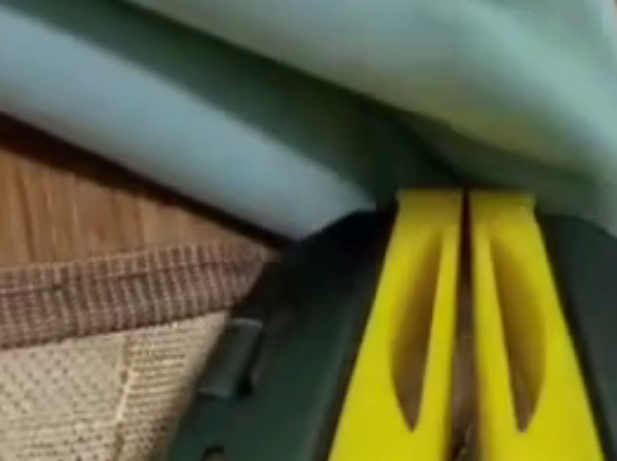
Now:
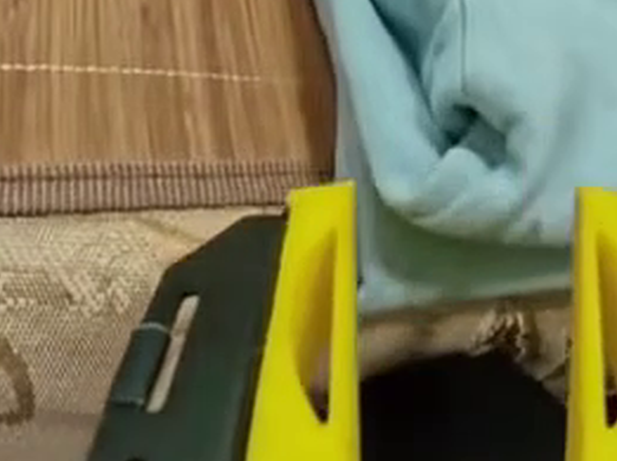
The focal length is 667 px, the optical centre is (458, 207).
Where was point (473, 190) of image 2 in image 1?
moved
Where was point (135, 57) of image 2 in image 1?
out of view
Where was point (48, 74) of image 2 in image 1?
out of view
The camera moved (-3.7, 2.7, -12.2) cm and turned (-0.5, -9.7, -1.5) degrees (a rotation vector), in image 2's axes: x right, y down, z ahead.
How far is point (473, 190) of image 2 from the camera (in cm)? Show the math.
In image 1: it moved, so can't triangulate
Depth by eye ≈ 21.2 cm
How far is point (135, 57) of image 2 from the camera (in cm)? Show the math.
In image 1: out of view, so can't triangulate
Depth by eye ≈ 21.1 cm
